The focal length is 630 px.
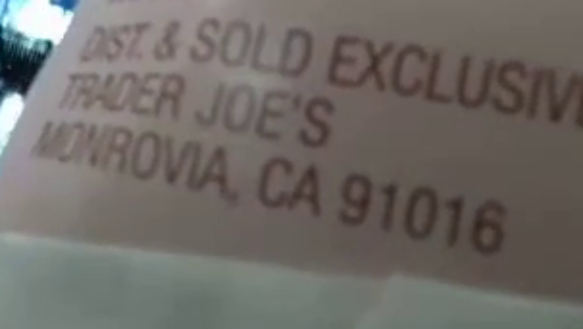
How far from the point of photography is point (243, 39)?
0.062 m

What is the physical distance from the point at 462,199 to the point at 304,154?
0.049 feet

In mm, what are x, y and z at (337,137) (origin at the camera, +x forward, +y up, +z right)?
(58, 2, 4)

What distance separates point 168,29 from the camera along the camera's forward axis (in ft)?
0.214

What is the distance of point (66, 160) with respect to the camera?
0.065 meters

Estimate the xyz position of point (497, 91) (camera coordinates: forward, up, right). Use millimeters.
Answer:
(57, 7, 19)

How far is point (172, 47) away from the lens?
0.064 m

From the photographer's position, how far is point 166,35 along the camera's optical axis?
6.5 cm

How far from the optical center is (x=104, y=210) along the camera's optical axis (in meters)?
0.061

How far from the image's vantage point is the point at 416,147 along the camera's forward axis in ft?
0.186

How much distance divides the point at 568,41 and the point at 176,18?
0.039 meters

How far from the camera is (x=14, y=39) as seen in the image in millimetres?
4759

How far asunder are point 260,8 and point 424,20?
16 millimetres

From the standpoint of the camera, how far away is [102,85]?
0.067 meters

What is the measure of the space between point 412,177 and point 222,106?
19 millimetres

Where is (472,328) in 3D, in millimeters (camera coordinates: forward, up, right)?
(51, -14, 15)
